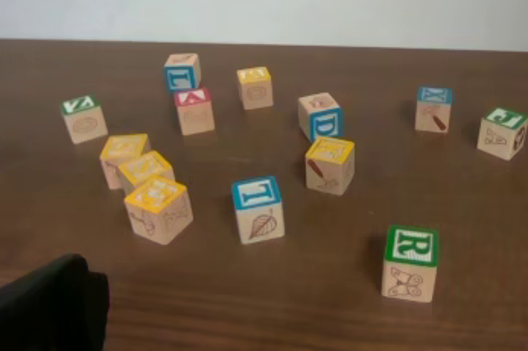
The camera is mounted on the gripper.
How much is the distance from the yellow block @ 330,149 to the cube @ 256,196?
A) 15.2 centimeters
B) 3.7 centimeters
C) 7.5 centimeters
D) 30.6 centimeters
C
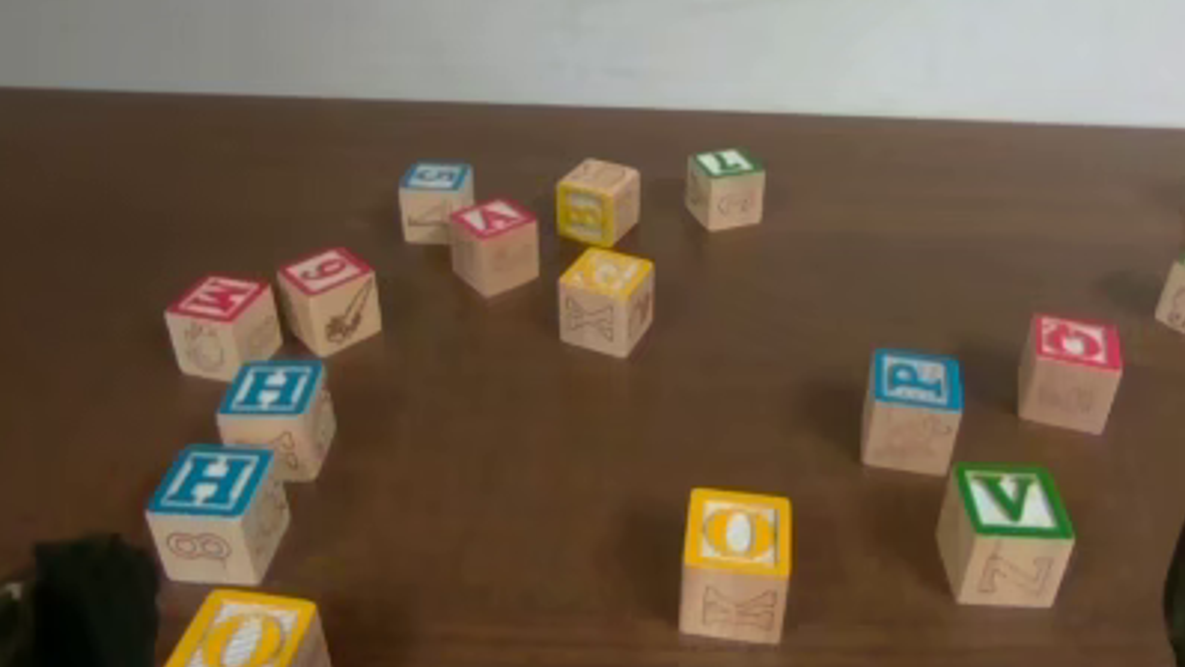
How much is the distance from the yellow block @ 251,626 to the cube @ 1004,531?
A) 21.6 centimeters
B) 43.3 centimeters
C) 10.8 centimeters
A
